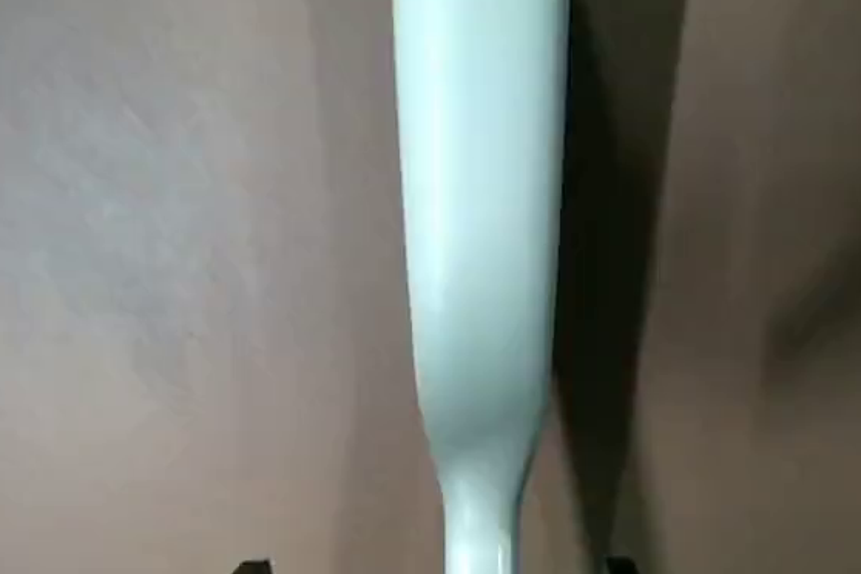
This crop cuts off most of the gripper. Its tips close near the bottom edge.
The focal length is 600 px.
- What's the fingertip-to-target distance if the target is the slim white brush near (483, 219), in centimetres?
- 8.9 cm
